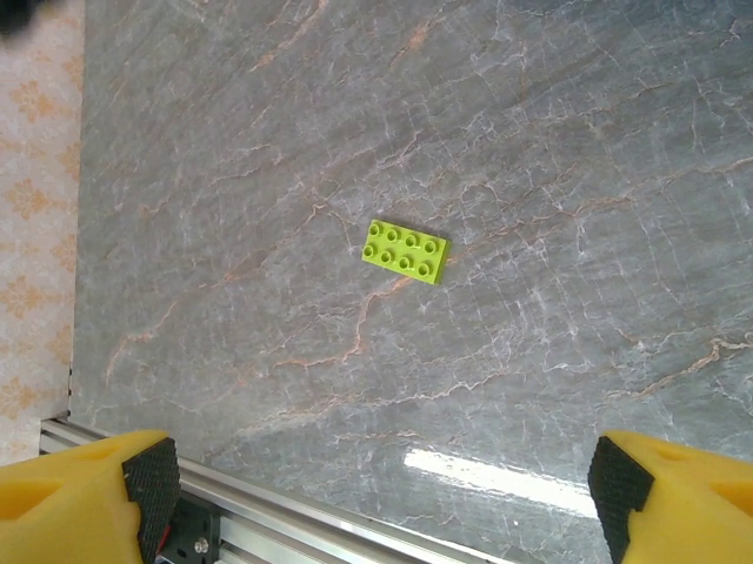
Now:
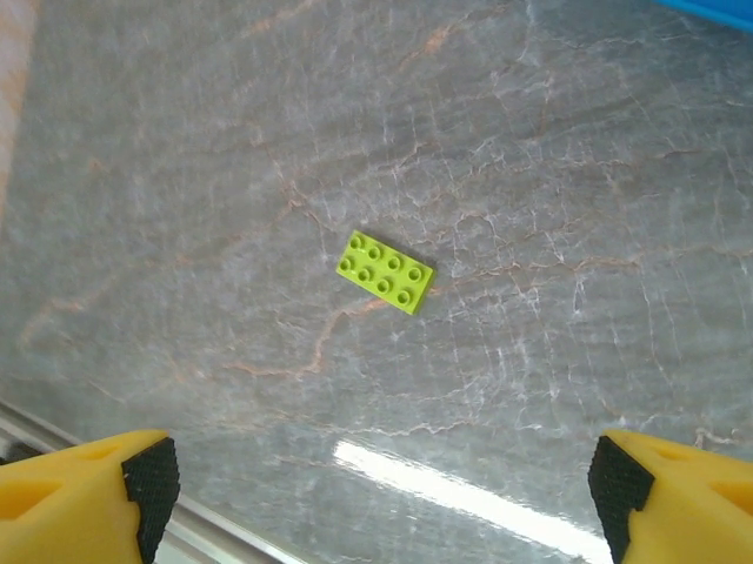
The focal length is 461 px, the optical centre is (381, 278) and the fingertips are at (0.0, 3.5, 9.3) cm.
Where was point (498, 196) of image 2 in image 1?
[494, 163]
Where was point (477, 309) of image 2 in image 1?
[491, 269]
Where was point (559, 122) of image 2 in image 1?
[538, 86]
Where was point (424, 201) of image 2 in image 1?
[429, 181]
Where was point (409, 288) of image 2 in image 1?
[428, 260]
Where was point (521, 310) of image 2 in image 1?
[531, 262]
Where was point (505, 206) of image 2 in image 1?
[501, 171]
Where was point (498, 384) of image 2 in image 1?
[521, 334]
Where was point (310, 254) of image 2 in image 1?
[337, 249]
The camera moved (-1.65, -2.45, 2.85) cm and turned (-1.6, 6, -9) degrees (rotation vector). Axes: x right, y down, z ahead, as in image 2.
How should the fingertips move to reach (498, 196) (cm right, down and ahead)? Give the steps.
Same point in image 1: (494, 163)
Lens distortion: small
Without the rotation = (494, 163) rotated by (1.6, -6, 9) degrees = (462, 167)
Shift in x = 462 − 498 = -36 px
Pixels from centre = 462 − 381 = 81 px
Depth = (focal length × move right − pixels from centre × move ahead) / shift = (461 × (-1.65) − 81 × 2.85) / (-36) = (-760.65 − 230.85) / (-36) = -991.5 / (-36) = 27.5 cm
Right of the camera = (x − centre x) × depth / focal length = (498 − 381) × 27.5 / 461 = 7.0 cm
Down from the camera = (y − centre y) × depth / focal length = (196 − 278) × 27.5 / 461 = -4.9 cm
From the fingertips = (right, down, depth) − fingertips = (7.0, -4.9, 27.5) − (0.0, 3.5, 9.3) = (7.0, -8.4, 18.2) cm
Would the fingertips close on that exact spot? no
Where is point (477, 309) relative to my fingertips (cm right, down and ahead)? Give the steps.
Same point in image 1: (491, 269)
Lens distortion: small
Without the rotation = (491, 269) rotated by (1.6, -6, 9) degrees = (442, 270)
Shift in y = 270 − 309 = -39 px
Pixels from centre = 270 − 278 = -8 px
Depth = (focal length × move down − pixels from centre × move ahead) / shift = (461 × (-2.45) − (-8) × 2.85) / (-39) = (-1129.45 − (-22.8)) / (-39) = -1106.65 / (-39) = 28.4 cm
Right of the camera = (x − centre x) × depth / focal length = (477 − 381) × 28.4 / 461 = 5.9 cm
Down from the camera = (y − centre y) × depth / focal length = (309 − 278) × 28.4 / 461 = 1.9 cm
From the fingertips = (right, down, depth) − fingertips = (5.9, 1.9, 28.4) − (0.0, 3.5, 9.3) = (5.9, -1.6, 19.1) cm
Would the fingertips close on that exact spot? no
